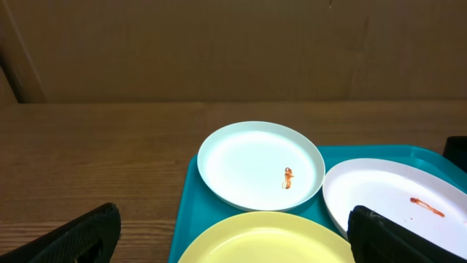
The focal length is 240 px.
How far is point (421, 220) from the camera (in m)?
0.291
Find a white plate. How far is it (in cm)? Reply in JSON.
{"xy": [246, 153], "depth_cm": 39.0}
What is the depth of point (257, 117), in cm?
53.2
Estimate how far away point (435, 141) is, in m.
0.453
